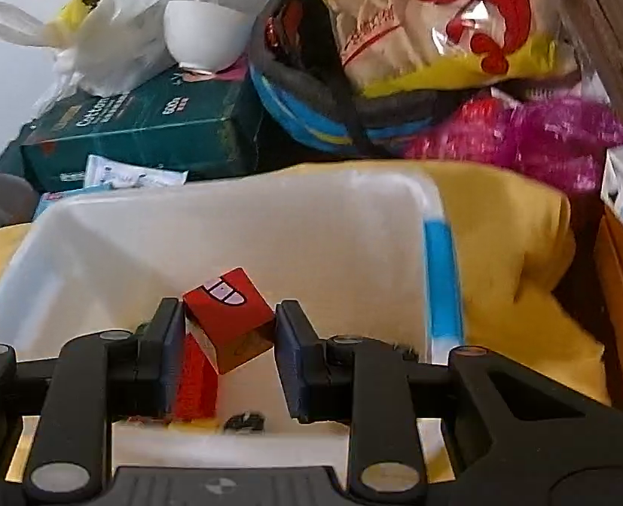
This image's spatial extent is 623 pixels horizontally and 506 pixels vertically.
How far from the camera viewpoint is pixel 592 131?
41.7 cm

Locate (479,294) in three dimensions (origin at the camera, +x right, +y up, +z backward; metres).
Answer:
(0.106, -0.028, -0.343)

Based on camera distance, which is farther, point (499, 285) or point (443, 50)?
point (443, 50)

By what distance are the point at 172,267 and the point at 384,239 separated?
0.506ft

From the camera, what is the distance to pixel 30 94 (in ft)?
2.431

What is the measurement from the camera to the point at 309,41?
1.700ft

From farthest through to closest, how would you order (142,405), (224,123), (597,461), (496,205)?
(224,123) → (496,205) → (142,405) → (597,461)

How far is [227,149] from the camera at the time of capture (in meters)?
0.528

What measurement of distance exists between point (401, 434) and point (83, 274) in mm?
362

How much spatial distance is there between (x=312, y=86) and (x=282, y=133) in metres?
0.103

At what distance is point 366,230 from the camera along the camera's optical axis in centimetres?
35.8

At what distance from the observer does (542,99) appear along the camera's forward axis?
44.0 cm

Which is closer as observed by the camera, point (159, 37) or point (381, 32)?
point (381, 32)

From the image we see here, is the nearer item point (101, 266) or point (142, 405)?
point (142, 405)

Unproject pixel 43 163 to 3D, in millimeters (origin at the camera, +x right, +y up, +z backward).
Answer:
(-300, 97, -573)

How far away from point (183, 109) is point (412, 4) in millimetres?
247

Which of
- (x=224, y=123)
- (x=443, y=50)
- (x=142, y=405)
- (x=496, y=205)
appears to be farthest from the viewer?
(x=224, y=123)

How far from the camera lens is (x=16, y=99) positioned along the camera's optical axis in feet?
2.460

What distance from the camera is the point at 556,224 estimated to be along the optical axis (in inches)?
13.67

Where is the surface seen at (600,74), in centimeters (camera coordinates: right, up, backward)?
(20.0, 11.3, -33.2)

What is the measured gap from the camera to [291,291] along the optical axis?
40.4cm

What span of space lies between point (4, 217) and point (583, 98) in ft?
3.190

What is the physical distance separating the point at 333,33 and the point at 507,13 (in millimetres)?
193
